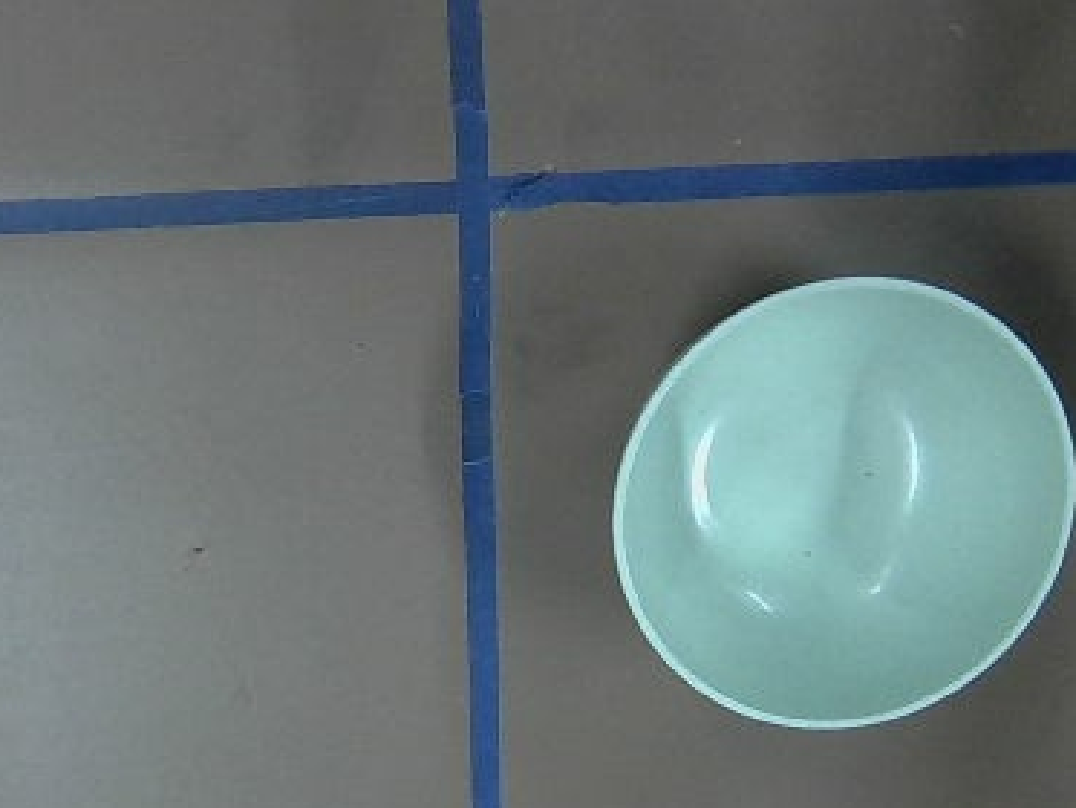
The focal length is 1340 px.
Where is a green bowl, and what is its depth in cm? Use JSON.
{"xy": [840, 497], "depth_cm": 43.9}
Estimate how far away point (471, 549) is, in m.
0.44
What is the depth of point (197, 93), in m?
0.40
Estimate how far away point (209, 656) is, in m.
0.45
